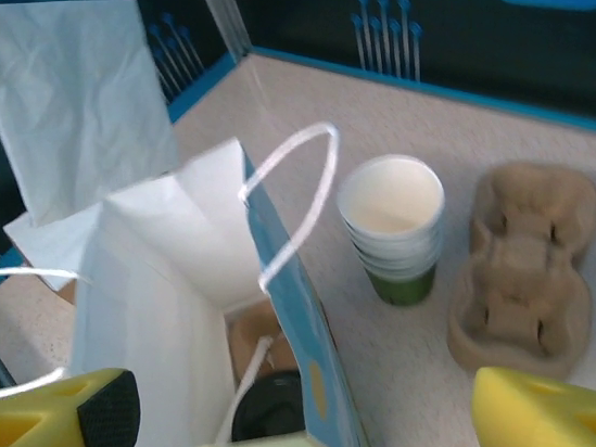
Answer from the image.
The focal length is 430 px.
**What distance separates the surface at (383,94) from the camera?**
I'd estimate 0.713 meters.

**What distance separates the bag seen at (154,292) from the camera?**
I'd estimate 0.350 meters.

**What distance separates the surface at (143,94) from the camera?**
I'd estimate 0.424 meters.

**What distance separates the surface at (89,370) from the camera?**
I'd estimate 0.249 meters.

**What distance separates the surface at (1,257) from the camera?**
I'd estimate 0.751 meters.

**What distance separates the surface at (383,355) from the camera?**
I'd estimate 0.458 meters.

